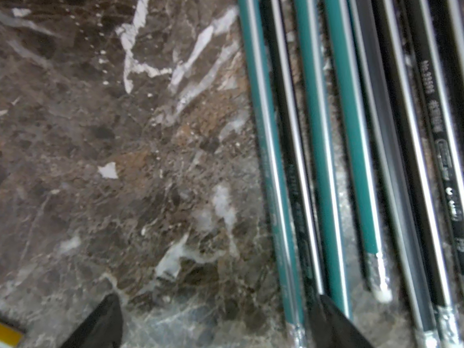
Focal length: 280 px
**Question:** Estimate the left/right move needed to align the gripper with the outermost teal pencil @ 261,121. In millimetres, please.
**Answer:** 17 millimetres right

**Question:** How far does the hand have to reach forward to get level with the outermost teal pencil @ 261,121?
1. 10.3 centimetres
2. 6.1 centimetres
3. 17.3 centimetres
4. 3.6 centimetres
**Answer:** 4. 3.6 centimetres

